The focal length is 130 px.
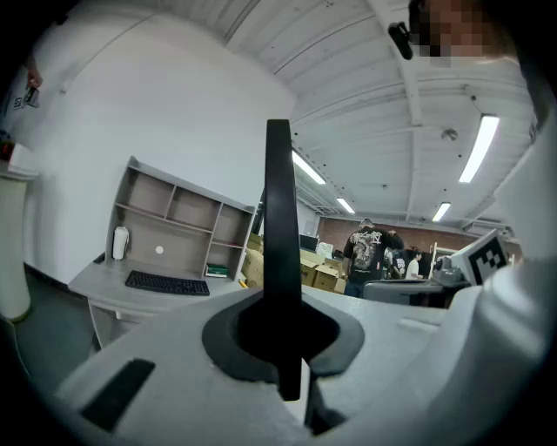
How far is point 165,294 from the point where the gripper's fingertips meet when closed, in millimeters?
755

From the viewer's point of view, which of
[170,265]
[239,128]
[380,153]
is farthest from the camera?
[380,153]

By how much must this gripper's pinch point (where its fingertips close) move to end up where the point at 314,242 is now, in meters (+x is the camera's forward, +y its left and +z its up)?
(2.729, -0.788, -0.416)

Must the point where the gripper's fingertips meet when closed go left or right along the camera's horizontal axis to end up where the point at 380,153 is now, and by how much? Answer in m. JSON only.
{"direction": "right", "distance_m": 1.738}

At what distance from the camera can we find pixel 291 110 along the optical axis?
4.193ft

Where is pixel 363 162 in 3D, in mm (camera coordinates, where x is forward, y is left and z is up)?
(2169, -1640, 1147)

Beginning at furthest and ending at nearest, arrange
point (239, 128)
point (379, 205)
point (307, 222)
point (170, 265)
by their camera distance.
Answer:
1. point (307, 222)
2. point (379, 205)
3. point (239, 128)
4. point (170, 265)

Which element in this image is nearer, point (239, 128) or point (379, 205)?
point (239, 128)

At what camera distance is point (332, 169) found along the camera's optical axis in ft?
9.118

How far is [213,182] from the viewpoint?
34.83 inches

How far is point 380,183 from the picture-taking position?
2.555 m

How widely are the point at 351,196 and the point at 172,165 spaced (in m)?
4.287

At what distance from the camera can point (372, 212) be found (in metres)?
4.384

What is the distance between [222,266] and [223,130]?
107.0 centimetres

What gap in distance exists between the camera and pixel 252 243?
3196 mm

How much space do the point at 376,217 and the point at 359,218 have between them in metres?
0.660

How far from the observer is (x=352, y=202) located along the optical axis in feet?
13.488

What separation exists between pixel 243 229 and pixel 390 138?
7.733ft

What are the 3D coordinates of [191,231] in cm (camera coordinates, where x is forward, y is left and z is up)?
(81.9, 61.2, -6.8)

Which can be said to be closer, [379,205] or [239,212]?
[239,212]

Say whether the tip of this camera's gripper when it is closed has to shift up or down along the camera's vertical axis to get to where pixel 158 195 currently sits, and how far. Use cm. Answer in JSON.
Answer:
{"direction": "up", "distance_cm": 21.7}

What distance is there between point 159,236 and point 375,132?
2.703 metres

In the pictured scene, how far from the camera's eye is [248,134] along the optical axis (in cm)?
99.7

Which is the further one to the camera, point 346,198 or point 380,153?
point 346,198

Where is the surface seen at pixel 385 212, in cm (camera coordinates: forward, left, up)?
(387.8, -377.6, 33.1)

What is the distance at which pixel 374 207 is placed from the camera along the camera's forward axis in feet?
12.706

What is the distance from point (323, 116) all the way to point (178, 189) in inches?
78.60
